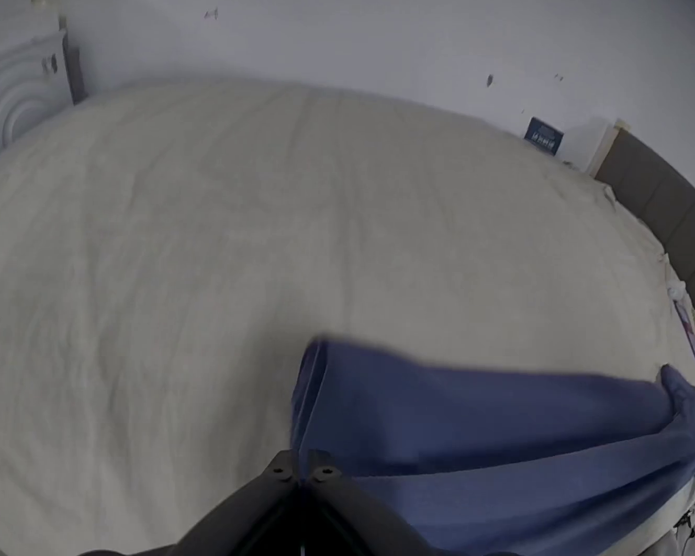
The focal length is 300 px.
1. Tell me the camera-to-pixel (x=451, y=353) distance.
0.213 metres
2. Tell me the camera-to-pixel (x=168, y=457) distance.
0.119 metres
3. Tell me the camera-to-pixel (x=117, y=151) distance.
0.340 metres
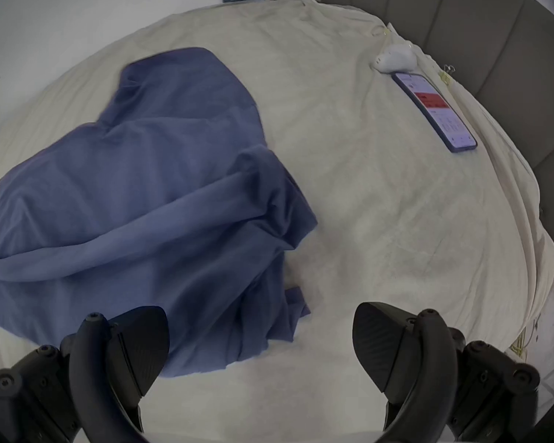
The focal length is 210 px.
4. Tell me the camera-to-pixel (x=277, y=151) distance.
0.191 metres
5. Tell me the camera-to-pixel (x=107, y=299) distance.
0.124 metres
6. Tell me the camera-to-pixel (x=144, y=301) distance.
0.126 metres
